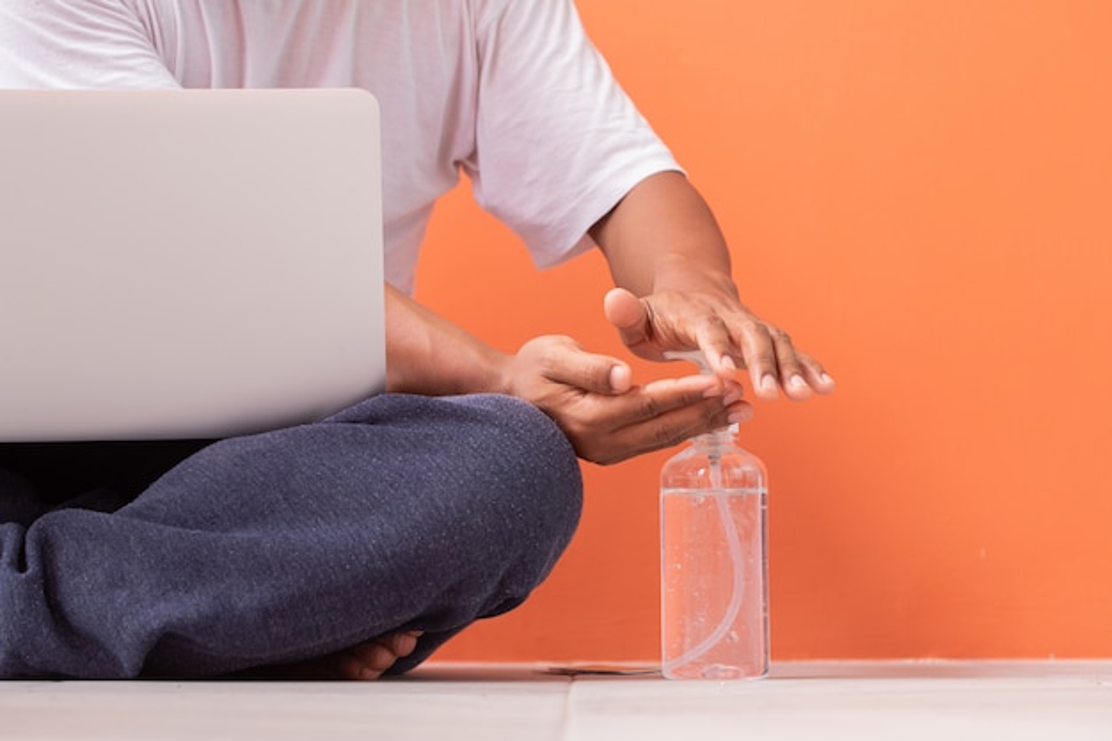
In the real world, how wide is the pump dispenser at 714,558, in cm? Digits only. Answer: 6.6
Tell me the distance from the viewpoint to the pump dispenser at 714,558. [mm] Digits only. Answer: 1581
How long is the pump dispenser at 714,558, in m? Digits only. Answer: 0.210
